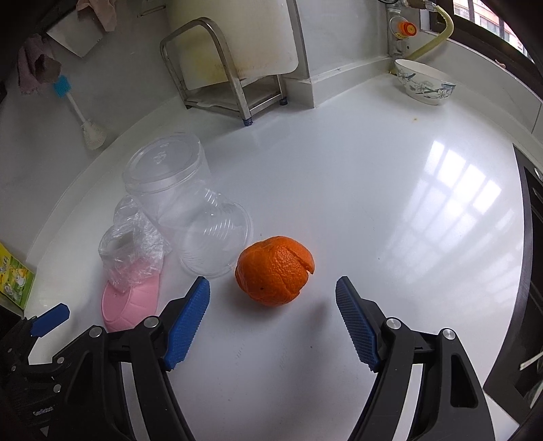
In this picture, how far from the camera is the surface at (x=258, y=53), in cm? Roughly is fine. 15 cm
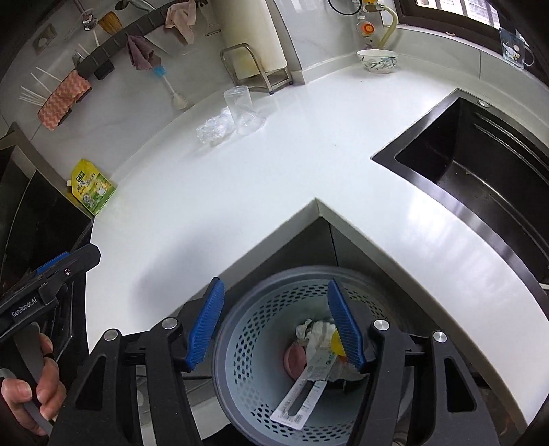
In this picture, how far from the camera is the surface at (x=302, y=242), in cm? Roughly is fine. 30 cm
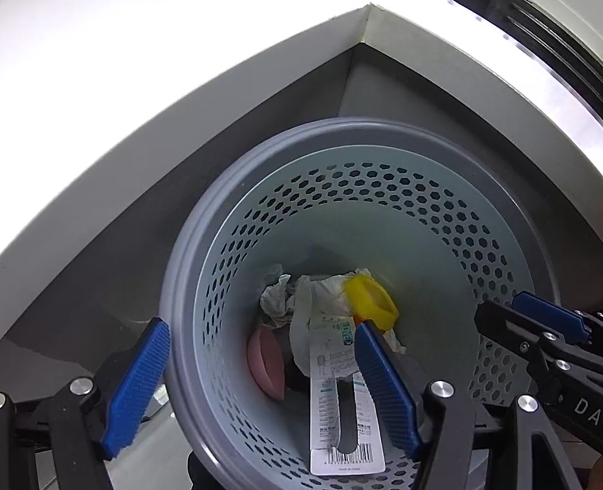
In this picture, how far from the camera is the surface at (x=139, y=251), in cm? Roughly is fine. 17 cm
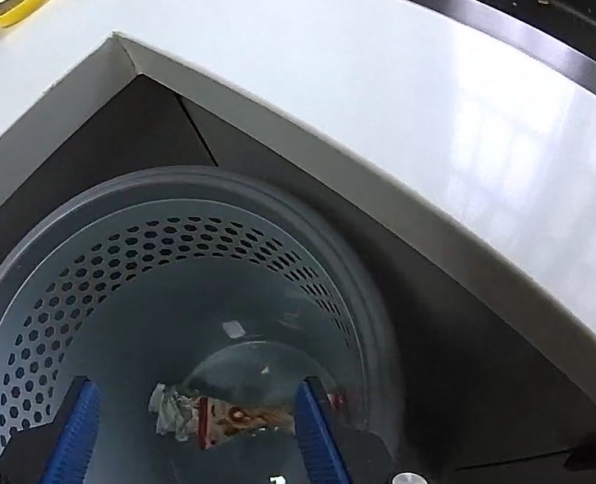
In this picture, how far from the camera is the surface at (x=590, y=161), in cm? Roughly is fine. 15 cm
